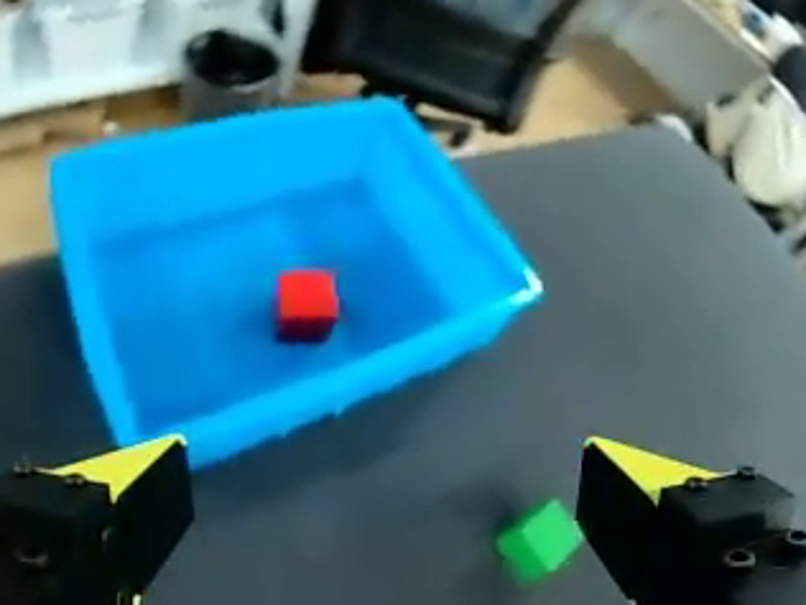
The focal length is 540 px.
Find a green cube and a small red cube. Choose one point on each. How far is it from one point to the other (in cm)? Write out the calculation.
Green cube: at (534, 547), depth ≈ 23.5 cm
Small red cube: at (307, 297), depth ≈ 28.7 cm
Difference across the image ≈ 17.1 cm
Depth difference = 28.7 - 23.5 = 5.2 cm
Straight-line distance = √(difference across the image² + depth difference²) = √(17.1² + 5.2²) = 17.9 cm
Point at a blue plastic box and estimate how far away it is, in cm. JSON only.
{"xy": [184, 223], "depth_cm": 32.5}
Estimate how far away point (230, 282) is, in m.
0.314
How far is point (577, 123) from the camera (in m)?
2.079
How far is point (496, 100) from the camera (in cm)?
118.6
